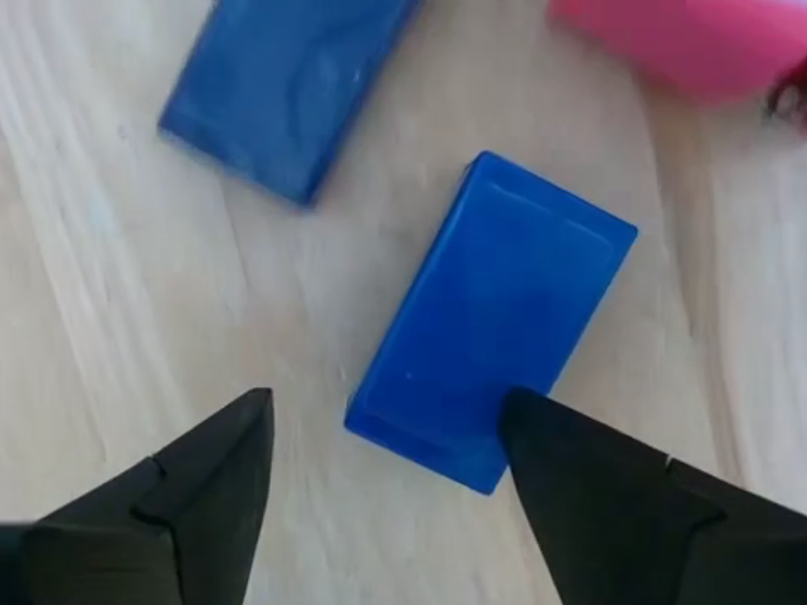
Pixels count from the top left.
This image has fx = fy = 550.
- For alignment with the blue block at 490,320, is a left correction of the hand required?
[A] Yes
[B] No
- [B] No
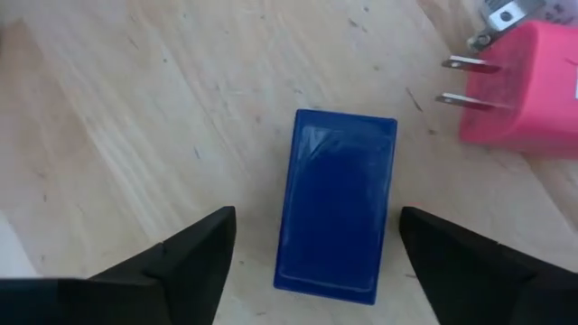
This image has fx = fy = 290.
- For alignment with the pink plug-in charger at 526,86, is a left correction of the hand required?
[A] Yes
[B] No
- [B] No
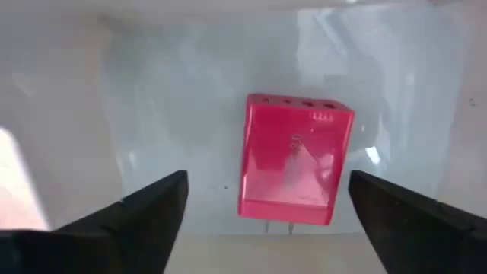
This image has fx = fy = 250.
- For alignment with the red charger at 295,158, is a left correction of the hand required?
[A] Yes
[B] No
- [B] No
